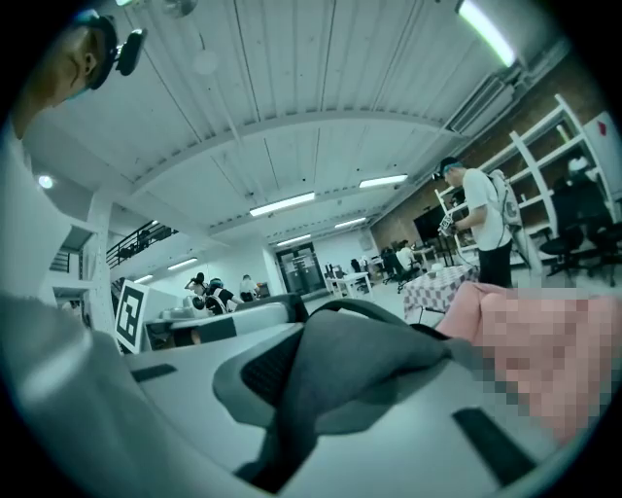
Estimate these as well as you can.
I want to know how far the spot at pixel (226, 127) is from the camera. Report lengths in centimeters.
122.7
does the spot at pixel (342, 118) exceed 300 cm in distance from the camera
no
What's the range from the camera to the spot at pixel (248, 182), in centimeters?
227.7
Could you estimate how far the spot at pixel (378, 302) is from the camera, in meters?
3.311
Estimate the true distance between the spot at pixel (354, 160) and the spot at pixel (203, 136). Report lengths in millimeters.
2449
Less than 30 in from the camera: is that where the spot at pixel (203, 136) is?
no
